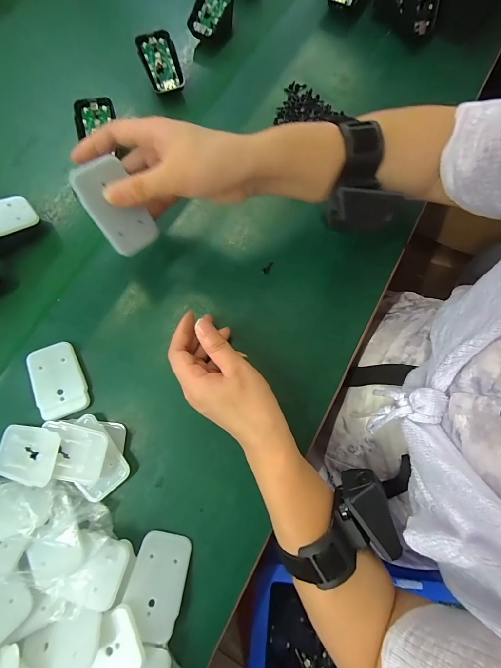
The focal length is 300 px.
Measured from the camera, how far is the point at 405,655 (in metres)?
0.194

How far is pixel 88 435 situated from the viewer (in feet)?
0.849

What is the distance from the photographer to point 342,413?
13.87 inches

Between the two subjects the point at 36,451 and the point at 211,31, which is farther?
the point at 211,31

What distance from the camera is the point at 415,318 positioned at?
35.5cm

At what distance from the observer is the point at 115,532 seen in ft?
0.841

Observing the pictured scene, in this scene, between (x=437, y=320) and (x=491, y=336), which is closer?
(x=491, y=336)

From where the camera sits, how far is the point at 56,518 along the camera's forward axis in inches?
9.49

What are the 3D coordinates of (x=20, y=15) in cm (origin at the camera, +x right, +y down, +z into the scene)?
(-37.7, -52.2, 48.7)

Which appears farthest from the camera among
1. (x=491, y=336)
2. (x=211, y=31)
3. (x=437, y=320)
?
(x=211, y=31)

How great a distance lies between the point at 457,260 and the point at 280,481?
0.681m

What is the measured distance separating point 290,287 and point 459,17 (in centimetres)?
52.6

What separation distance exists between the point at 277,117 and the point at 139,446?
420 mm

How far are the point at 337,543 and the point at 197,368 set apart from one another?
171 millimetres

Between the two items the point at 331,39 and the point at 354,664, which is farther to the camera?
the point at 331,39

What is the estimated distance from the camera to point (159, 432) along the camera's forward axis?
11.61 inches

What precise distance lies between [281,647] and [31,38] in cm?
103.1

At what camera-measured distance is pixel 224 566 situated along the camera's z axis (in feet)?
0.851

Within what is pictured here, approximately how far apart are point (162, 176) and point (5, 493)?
0.961 ft

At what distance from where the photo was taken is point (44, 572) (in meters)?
0.234

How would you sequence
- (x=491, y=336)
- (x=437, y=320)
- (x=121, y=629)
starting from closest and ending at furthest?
(x=491, y=336) → (x=121, y=629) → (x=437, y=320)

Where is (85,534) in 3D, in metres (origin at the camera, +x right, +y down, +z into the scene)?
(-0.137, 0.166, 0.247)

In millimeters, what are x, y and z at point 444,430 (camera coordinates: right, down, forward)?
(143, 71, 219)
